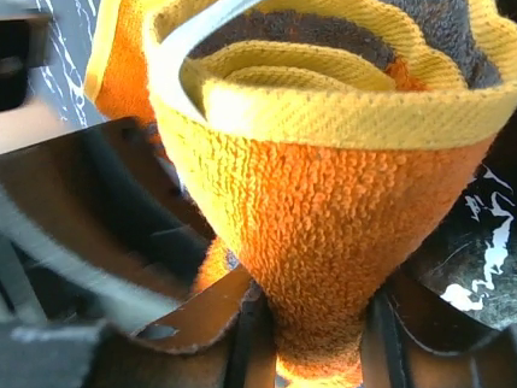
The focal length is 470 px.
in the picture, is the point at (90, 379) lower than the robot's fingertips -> Yes.
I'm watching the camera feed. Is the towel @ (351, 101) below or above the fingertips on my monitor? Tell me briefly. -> In the photo, the towel @ (351, 101) is above the fingertips.
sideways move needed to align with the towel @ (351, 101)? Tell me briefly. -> My estimate is 0.5 cm to the right.
